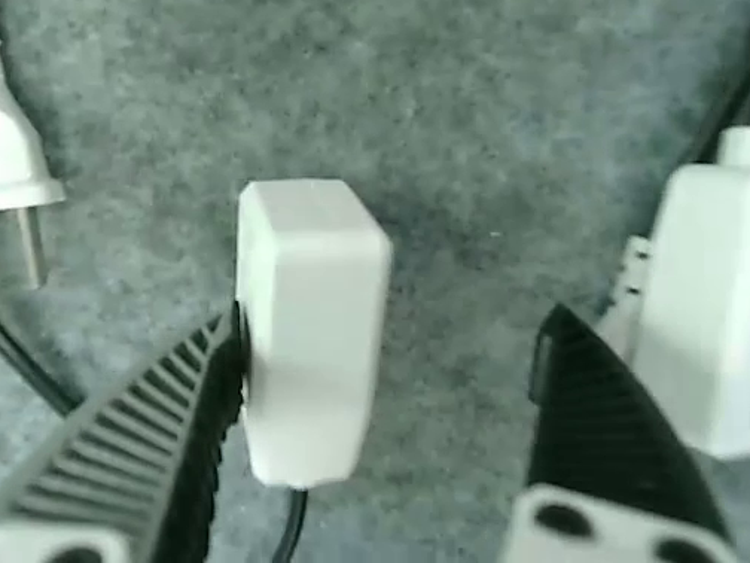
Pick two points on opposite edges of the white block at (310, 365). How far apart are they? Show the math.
True size ≈ 5.6 cm
Endpoints: (307, 488), (316, 180)
Size in pixels = √((316 - 307)² + (488 - 180)²) = 308 px
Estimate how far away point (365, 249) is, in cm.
10.6
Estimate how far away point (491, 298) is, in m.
0.139
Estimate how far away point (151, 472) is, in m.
0.084
